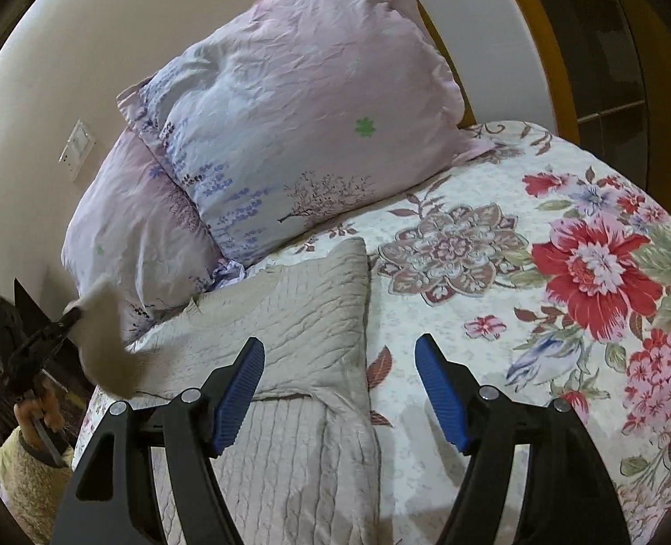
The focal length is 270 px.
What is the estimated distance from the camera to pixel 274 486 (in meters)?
0.153

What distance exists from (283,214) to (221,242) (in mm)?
131

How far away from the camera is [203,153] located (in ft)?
1.067

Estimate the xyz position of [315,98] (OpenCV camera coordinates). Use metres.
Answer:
(-0.023, -0.196, 0.262)

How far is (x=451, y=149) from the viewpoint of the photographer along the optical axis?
343 mm

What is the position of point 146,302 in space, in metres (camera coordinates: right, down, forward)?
(-0.380, 0.060, 0.450)

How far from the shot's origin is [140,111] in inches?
12.98

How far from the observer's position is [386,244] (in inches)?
11.75

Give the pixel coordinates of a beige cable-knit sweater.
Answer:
[297, 425]

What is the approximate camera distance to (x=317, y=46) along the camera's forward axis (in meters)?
0.231

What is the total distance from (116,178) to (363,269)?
453 millimetres

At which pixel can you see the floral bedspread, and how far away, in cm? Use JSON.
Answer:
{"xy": [540, 336], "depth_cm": 14.1}

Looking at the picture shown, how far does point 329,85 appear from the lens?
0.253m

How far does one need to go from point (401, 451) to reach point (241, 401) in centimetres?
11.3

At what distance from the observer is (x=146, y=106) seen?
320 millimetres

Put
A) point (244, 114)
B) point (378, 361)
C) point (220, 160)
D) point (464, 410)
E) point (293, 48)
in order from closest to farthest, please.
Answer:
point (464, 410) → point (378, 361) → point (293, 48) → point (244, 114) → point (220, 160)

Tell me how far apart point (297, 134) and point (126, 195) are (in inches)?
12.74

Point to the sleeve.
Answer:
(105, 345)

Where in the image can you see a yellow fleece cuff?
(30, 477)

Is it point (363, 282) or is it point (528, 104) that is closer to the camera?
point (363, 282)

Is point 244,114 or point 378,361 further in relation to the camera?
point 244,114
